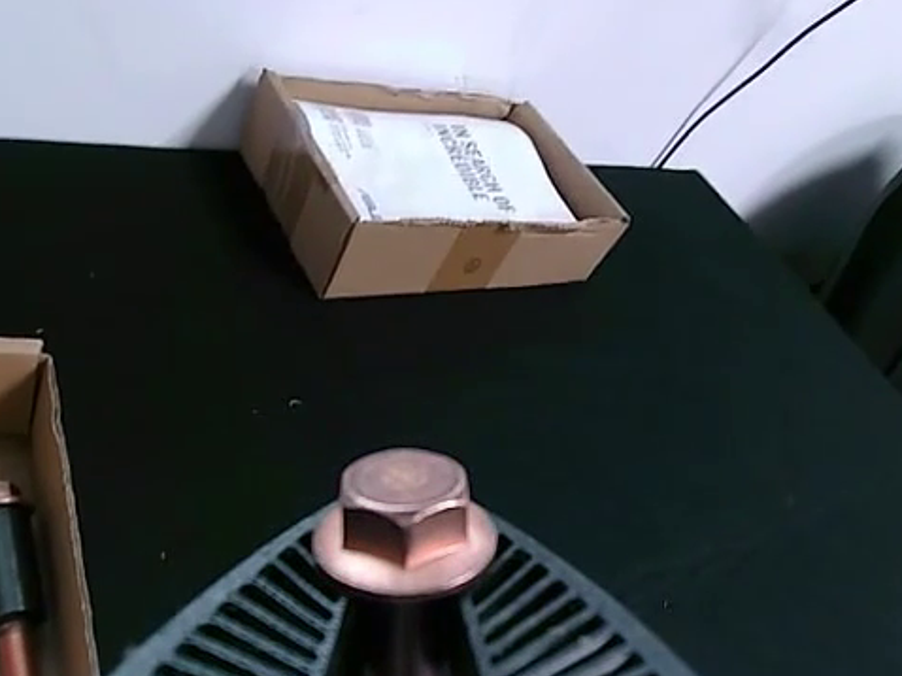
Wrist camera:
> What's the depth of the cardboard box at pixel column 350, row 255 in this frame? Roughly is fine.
The cardboard box at pixel column 350, row 255 sits about 40cm away.
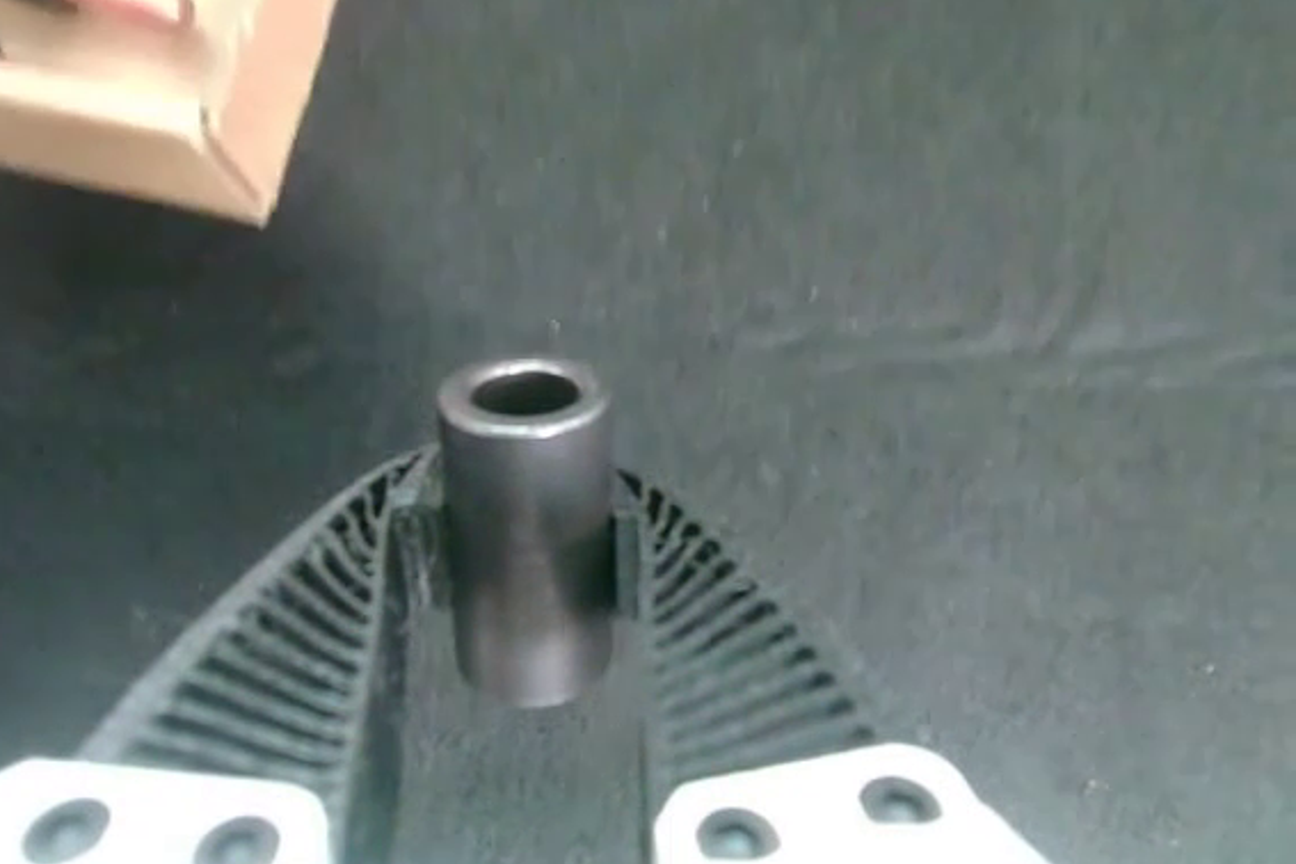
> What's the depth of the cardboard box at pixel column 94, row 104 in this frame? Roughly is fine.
The cardboard box at pixel column 94, row 104 sits about 16cm away.
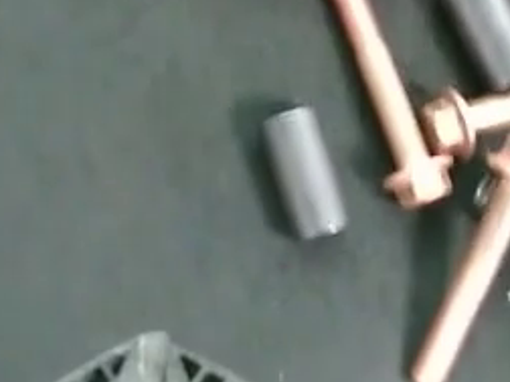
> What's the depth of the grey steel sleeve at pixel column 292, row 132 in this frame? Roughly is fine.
The grey steel sleeve at pixel column 292, row 132 sits about 24cm away.
